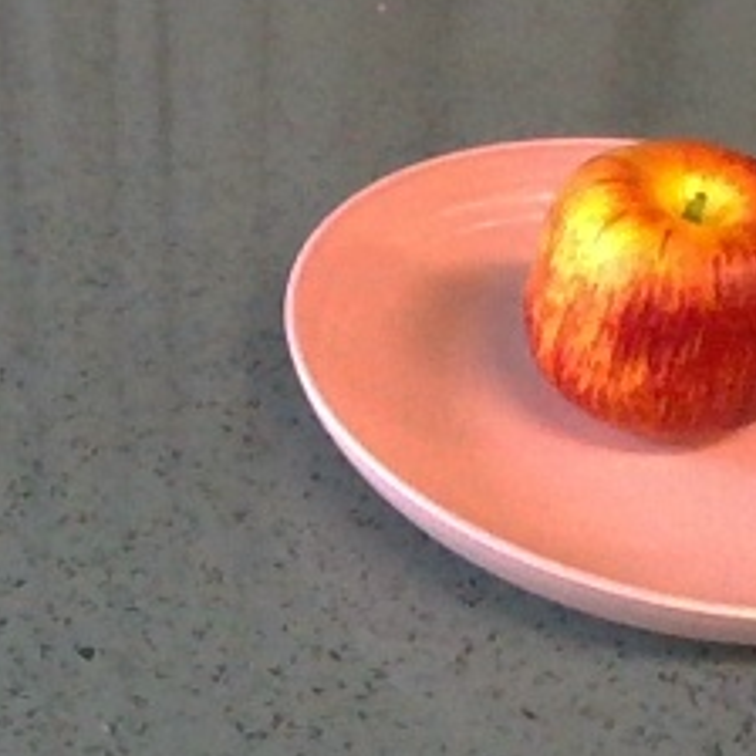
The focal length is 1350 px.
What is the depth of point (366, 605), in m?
0.288
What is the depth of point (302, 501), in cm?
31.7
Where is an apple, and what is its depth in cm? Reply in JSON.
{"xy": [686, 268], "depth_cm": 29.6}
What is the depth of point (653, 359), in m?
0.299
